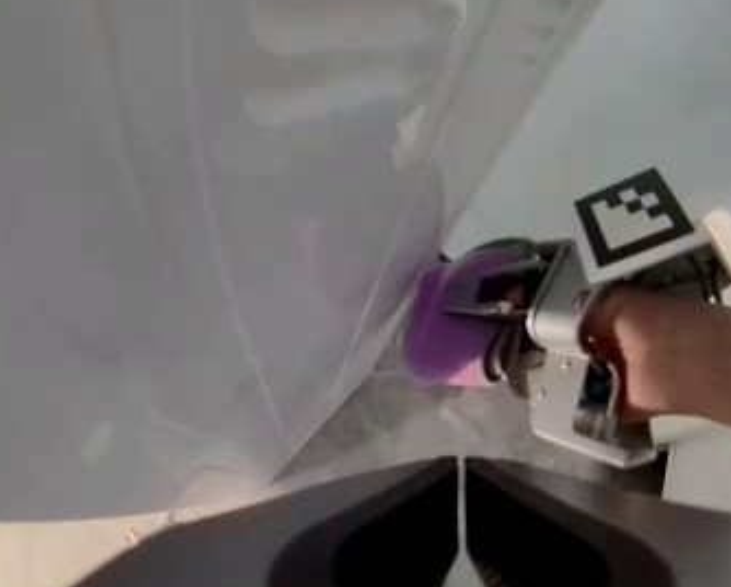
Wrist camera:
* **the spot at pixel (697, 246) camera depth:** 10 centimetres.
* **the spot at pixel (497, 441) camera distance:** 57 centimetres.
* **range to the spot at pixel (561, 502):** 6 centimetres.
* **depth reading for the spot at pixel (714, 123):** 21 centimetres.
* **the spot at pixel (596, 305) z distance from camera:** 13 centimetres.
